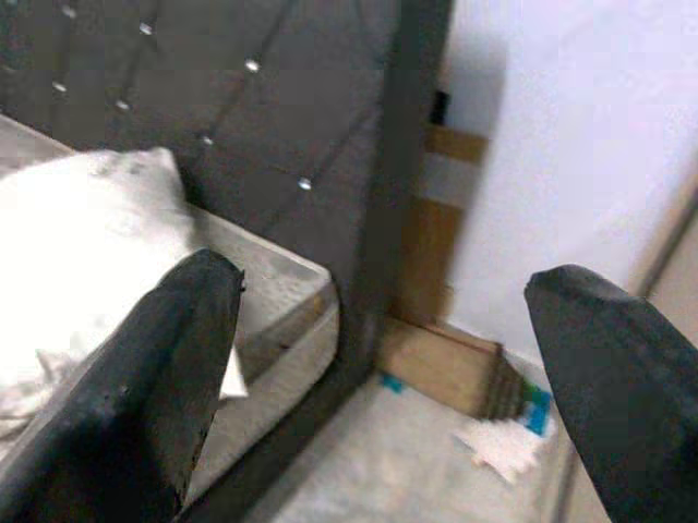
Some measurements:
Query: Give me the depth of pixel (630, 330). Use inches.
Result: 2.8
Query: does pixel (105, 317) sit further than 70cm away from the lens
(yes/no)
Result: No.
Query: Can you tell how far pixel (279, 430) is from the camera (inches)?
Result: 31.4
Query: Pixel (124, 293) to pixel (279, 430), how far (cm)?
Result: 41.6
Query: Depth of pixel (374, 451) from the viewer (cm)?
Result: 96.1
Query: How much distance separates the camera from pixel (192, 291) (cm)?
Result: 7.5
